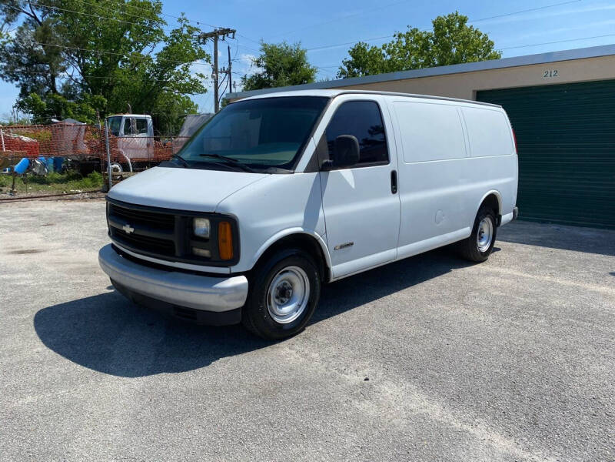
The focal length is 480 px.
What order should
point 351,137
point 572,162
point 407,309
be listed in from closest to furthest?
1. point 351,137
2. point 407,309
3. point 572,162

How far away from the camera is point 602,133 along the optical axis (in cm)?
1012

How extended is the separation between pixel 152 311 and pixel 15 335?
1.19 metres

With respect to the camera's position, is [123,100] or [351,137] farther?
[123,100]

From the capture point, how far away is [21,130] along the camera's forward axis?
1496cm

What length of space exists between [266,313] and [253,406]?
0.91 meters

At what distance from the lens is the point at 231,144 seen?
182 inches

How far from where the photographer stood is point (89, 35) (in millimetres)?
38688

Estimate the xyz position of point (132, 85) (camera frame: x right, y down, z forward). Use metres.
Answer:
(-14.21, -11.83, 38.94)

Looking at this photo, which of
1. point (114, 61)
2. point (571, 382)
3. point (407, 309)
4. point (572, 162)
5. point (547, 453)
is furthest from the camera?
point (114, 61)

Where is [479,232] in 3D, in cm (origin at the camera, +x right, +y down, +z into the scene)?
(250, 3, 697)

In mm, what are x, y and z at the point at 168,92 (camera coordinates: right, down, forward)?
(-11867, -11802, 41000)

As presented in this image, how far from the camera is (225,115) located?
5133 millimetres

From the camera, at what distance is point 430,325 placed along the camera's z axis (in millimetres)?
4637

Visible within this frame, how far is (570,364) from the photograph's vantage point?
3.87m

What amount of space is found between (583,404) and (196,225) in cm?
303

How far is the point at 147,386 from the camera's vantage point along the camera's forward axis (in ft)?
11.3

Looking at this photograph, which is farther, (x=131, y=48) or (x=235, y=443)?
(x=131, y=48)

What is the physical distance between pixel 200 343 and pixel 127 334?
0.71 m

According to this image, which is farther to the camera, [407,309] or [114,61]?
[114,61]

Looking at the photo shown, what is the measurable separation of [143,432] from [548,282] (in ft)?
17.1

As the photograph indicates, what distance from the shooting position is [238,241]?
3.63m

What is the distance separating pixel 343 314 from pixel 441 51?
43371 mm
